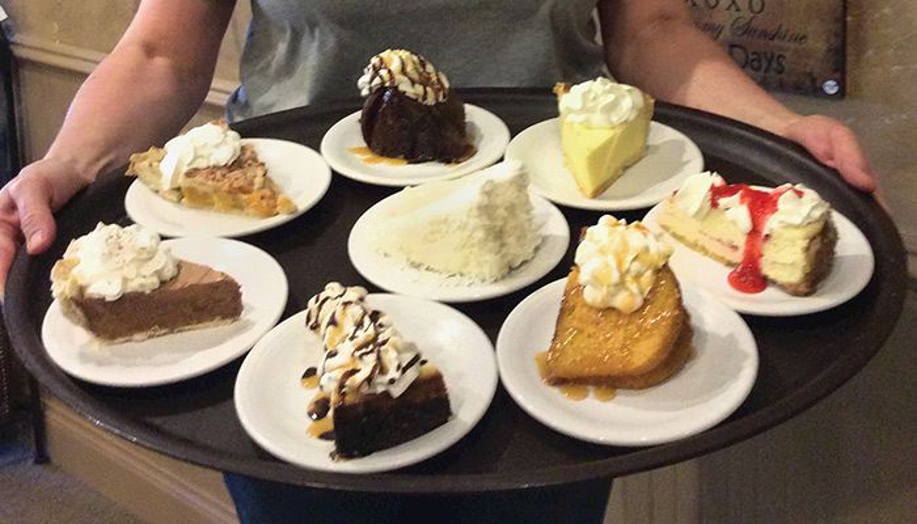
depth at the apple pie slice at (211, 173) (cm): 116.6
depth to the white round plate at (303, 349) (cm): 98.7
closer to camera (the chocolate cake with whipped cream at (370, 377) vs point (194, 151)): chocolate cake with whipped cream at (370, 377)
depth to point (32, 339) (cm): 101.5
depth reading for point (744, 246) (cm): 105.0
